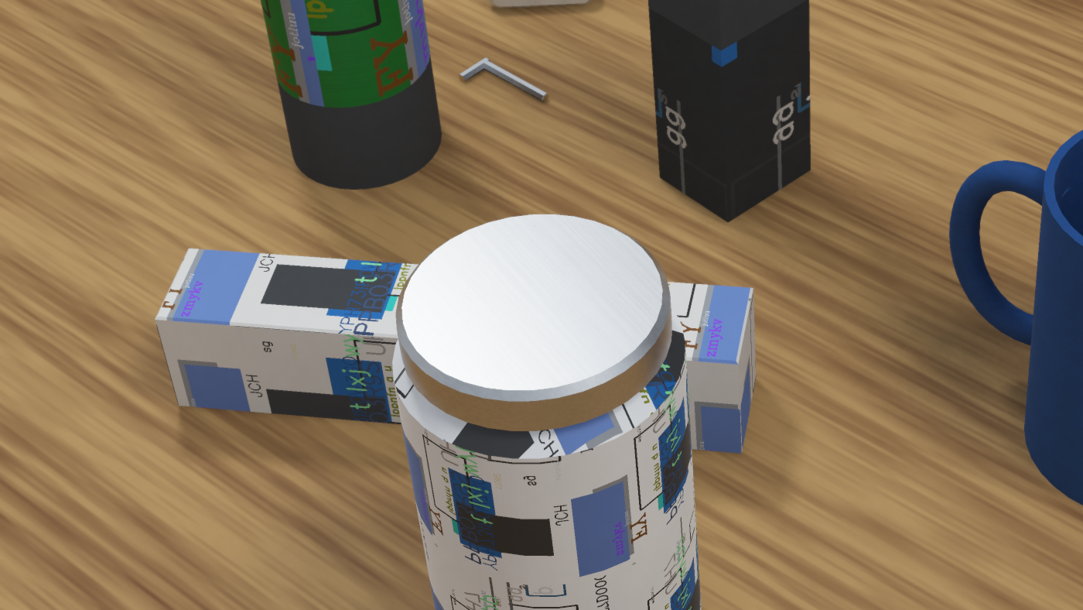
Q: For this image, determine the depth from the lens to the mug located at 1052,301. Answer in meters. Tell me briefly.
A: 0.69 metres from the camera.
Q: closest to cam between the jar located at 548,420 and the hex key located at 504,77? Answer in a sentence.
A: That's the jar.
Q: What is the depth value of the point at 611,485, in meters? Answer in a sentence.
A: It's about 0.61 metres away.
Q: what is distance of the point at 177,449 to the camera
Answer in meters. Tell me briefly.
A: Roughly 0.78 metres.
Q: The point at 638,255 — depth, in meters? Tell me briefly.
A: Approximately 0.62 metres.
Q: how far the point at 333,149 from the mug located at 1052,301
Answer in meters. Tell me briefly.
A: Around 0.30 metres, point to point.
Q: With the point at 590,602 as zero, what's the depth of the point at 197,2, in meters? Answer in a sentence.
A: My estimate is 0.35 metres.
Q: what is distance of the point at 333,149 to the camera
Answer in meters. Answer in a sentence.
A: Its depth is about 0.87 metres.
